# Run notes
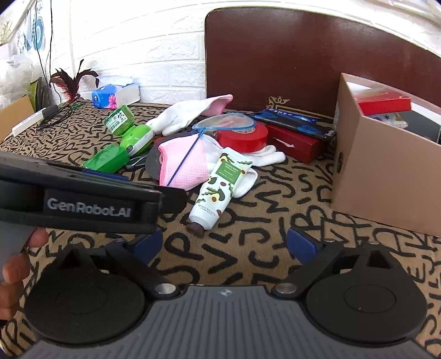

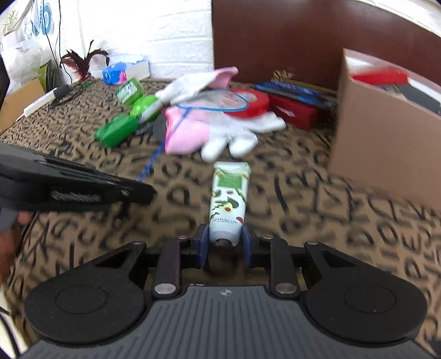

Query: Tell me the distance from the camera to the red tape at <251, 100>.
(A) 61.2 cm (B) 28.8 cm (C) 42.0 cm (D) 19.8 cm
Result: B
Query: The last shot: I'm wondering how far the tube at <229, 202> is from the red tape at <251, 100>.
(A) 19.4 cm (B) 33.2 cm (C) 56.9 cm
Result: A
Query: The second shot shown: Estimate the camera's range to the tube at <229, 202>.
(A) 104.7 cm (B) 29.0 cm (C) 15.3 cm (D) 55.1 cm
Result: C
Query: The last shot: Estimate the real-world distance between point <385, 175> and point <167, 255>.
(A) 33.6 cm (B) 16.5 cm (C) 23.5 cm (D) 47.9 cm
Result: C
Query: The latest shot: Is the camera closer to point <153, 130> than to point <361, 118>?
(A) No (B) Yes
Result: A
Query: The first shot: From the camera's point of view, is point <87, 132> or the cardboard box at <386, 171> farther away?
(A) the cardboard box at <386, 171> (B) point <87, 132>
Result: B
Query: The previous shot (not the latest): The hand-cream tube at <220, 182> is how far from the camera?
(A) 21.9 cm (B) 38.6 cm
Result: A
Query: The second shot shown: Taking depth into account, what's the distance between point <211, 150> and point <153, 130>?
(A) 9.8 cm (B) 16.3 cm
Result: A
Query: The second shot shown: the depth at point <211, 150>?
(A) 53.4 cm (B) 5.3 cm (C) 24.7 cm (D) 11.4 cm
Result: C
